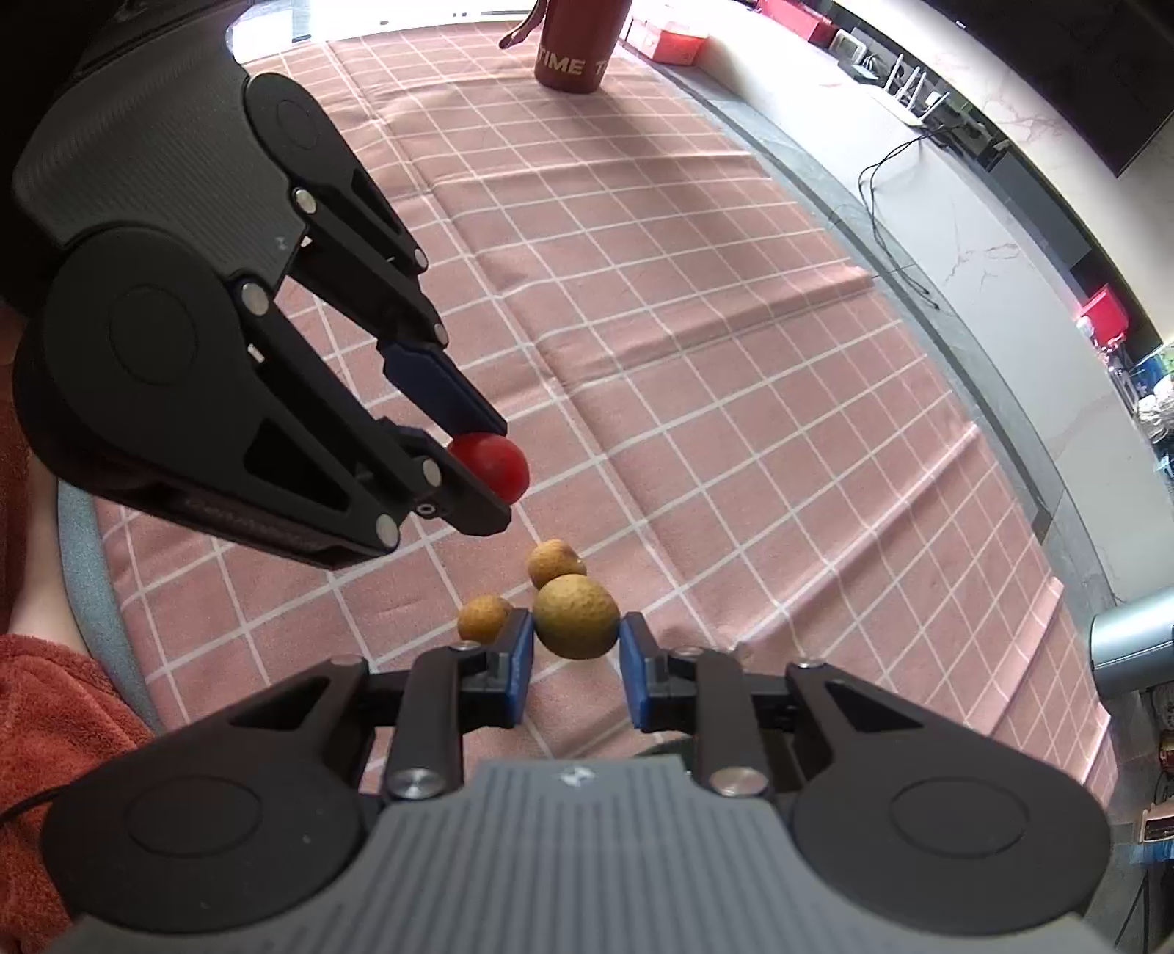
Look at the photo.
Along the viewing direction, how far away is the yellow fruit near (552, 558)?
Maybe 0.228 m.
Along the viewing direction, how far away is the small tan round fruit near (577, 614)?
Maybe 0.137 m.
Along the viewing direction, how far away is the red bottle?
Maybe 0.367 m.
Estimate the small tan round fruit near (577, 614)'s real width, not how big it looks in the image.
Roughly 0.022 m.
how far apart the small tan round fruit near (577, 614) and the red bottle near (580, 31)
About 0.507 m, straight-line.
